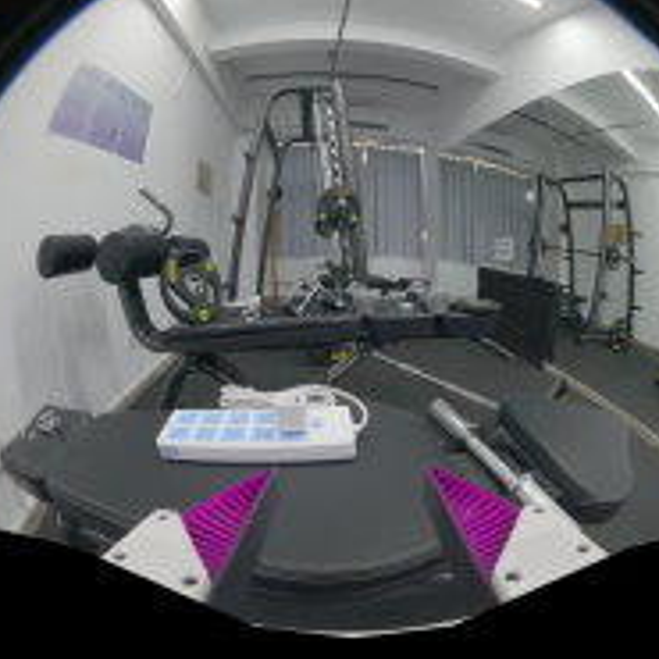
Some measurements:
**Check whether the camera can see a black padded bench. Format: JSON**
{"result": true}

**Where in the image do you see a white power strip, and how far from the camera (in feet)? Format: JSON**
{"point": [247, 425], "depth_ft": 1.4}

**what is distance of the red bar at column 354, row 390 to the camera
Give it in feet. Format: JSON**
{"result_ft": null}

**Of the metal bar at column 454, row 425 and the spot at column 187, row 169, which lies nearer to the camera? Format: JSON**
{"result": "metal bar at column 454, row 425"}

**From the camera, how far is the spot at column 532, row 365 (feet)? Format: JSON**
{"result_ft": 6.9}

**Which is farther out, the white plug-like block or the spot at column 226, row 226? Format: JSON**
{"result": "spot at column 226, row 226"}

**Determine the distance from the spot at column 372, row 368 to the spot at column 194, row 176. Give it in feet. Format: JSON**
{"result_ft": 7.7}

